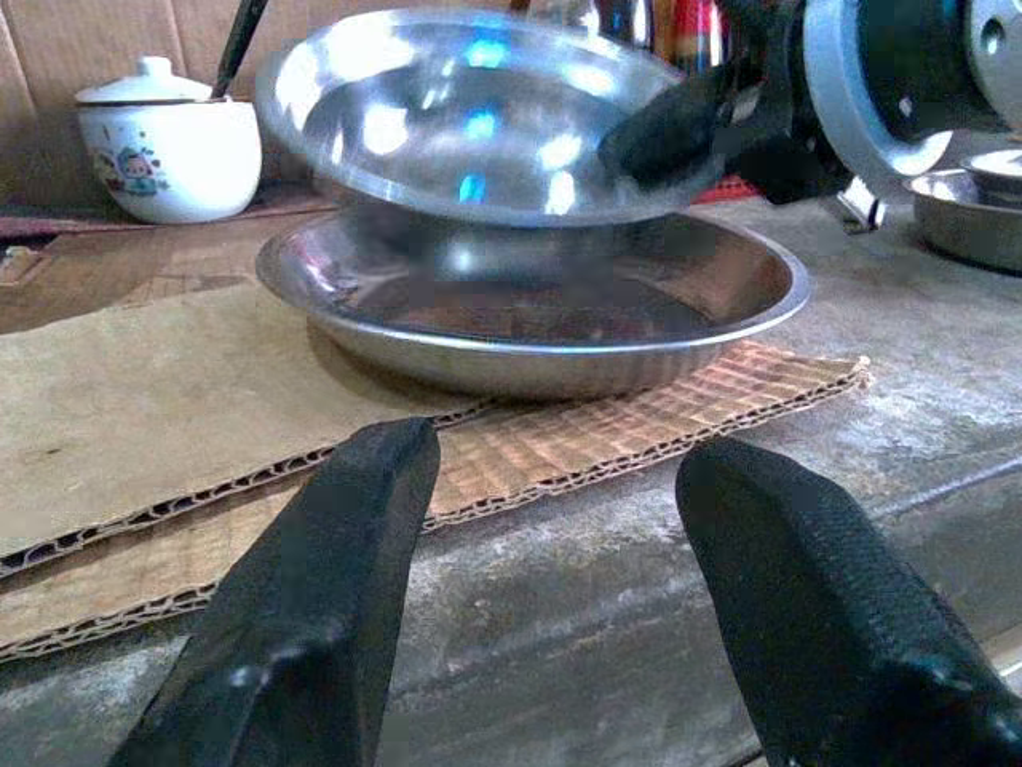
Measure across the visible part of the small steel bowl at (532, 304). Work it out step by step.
Physical size: about 14.1 cm
Opposite edges: (280, 298), (794, 311)
Apparent size = sqrt((794 - 280)^2 + (311 - 298)^2) = 514 px
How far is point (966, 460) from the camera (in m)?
0.174
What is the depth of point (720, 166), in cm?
19.7
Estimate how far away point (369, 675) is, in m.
0.067
